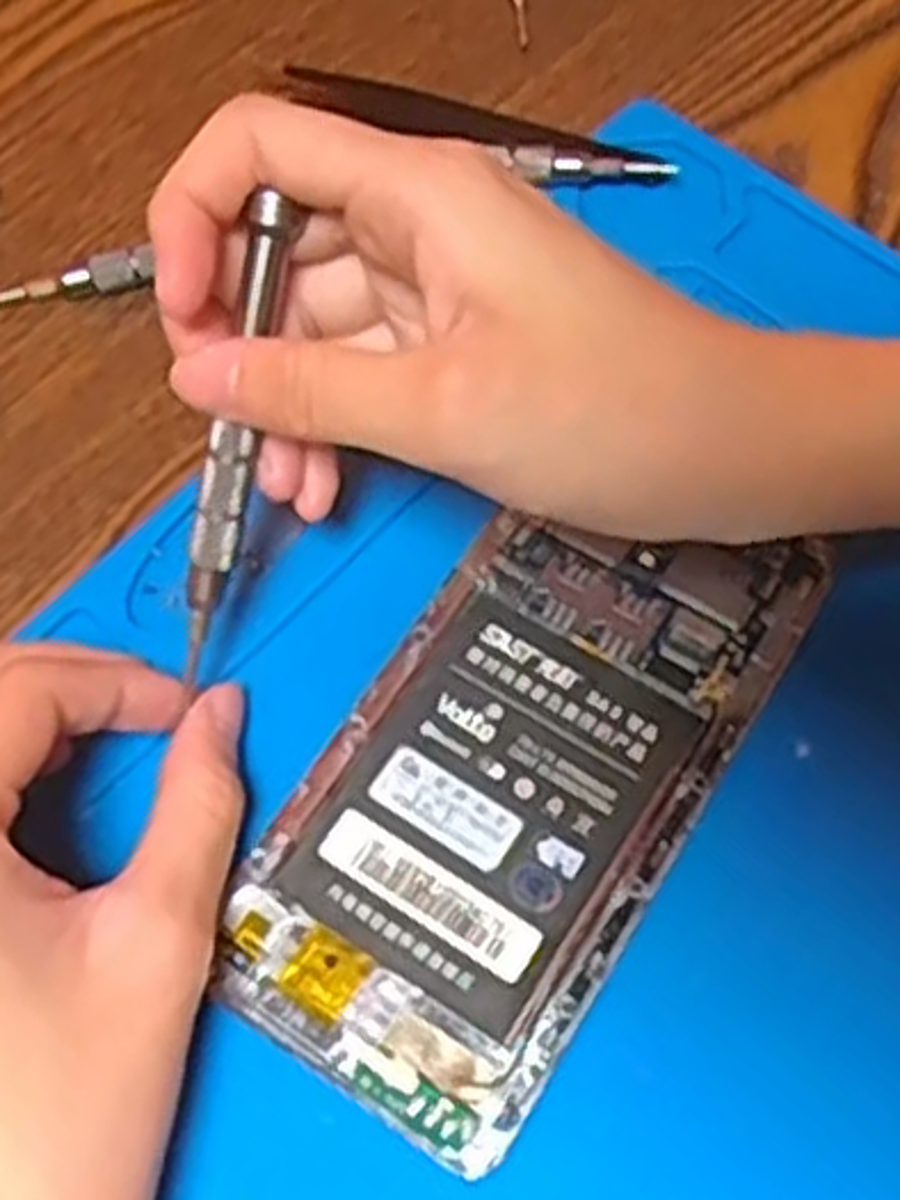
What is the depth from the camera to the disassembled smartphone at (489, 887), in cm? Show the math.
Edge pixels: (818, 545), (455, 1175)
Real span across the view: about 14.5 cm
Span in pixels = sqrt((818 - 455)^2 + (1175 - 545)^2) = 727 px
Focal length: about 1460 px
Depth = focal length * real span / span in pixels = 1460 * 14.5 / 727 = 29.1 cm
